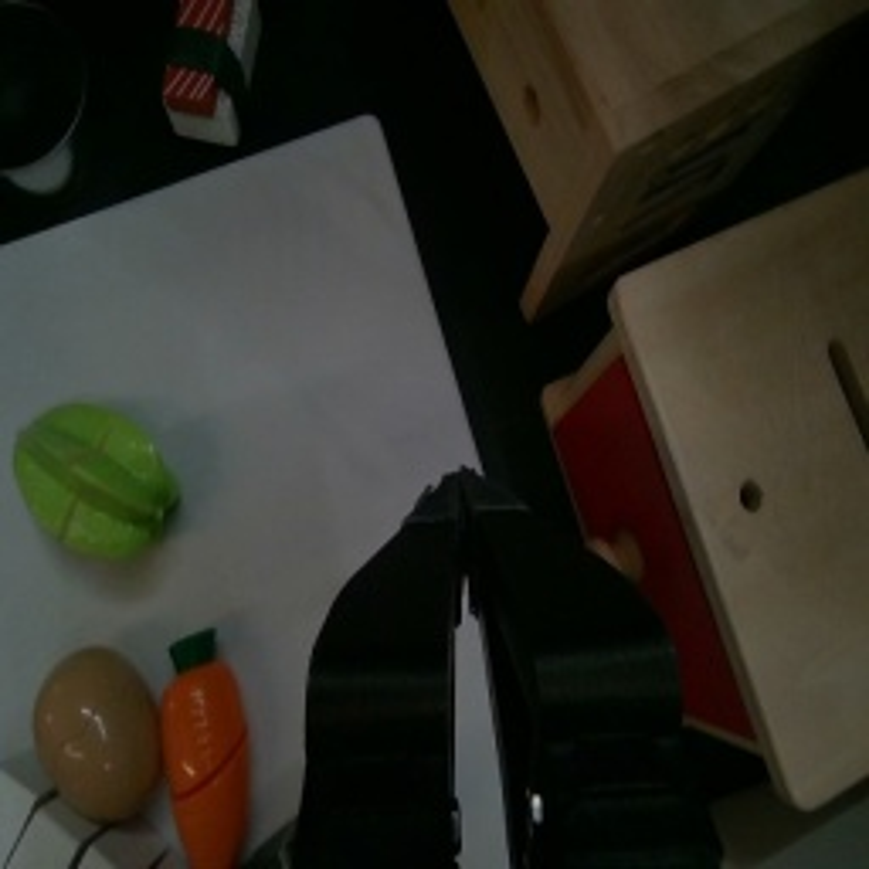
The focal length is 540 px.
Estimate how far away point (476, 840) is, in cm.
25.2
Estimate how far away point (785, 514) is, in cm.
20.2
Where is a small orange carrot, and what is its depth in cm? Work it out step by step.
Location: (205, 751)
Edges: (164, 750), (249, 750)
Size in the image = 249 - 164 = 85 px
Actual size ≈ 3.4 cm
Distance from the camera = focal length * actual size / size in the image = 540 * 3.4 / 85 = 21.6 cm
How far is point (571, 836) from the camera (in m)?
0.064
